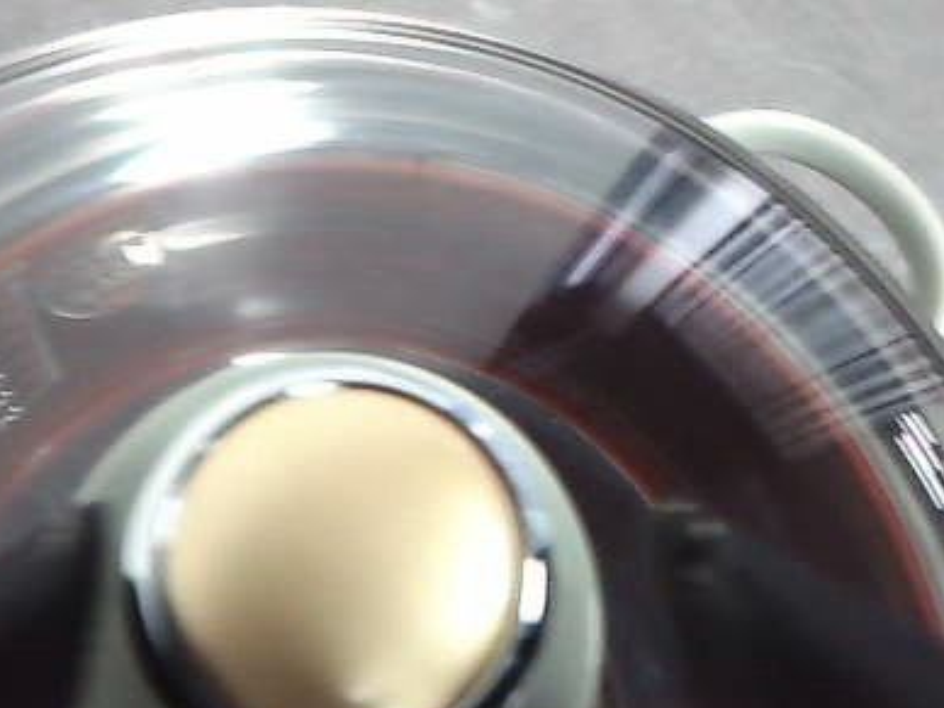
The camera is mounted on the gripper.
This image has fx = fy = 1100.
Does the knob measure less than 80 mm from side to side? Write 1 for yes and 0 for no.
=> 1
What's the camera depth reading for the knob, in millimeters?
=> 122 mm from the camera.
